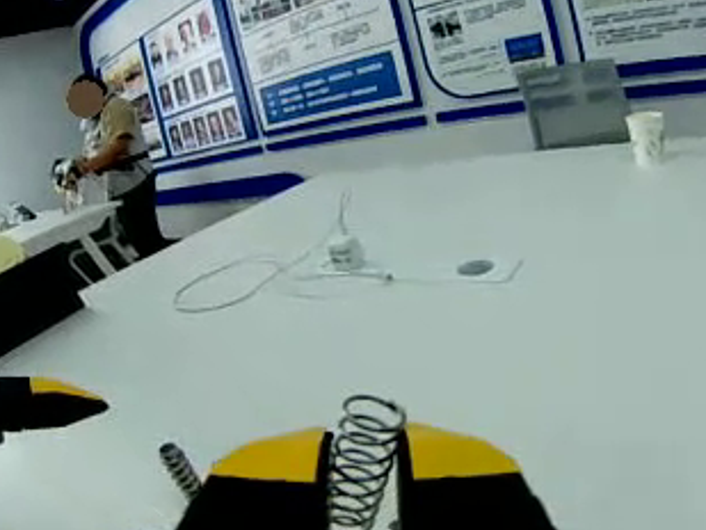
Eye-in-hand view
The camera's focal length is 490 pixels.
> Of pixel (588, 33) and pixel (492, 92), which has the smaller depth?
pixel (588, 33)
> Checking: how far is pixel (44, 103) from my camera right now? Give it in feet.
13
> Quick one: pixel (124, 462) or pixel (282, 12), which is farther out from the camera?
pixel (282, 12)
